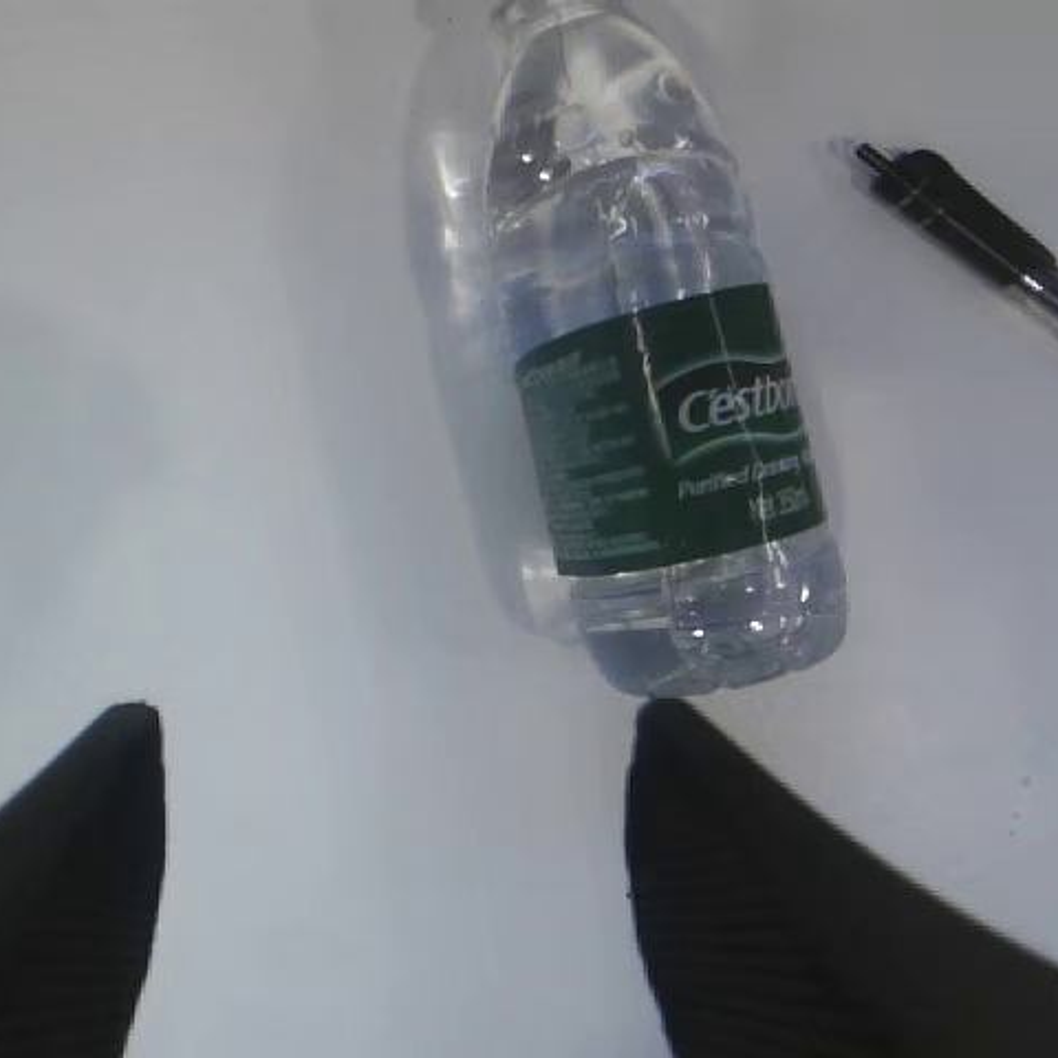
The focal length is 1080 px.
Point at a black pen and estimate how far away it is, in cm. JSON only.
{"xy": [915, 181], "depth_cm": 27.4}
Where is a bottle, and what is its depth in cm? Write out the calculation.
Position in the image: (675, 468)
Edges: (514, 372), (772, 305)
Size in pixels = √((772 − 514)² + (372 − 305)²) = 267 px
True size ≈ 5.6 cm
Depth = focal length × true size / size in pixels = 1080 × 5.6 / 267 = 22.7 cm
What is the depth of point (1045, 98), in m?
0.28
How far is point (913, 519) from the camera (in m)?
0.28
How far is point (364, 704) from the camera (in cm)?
28.4
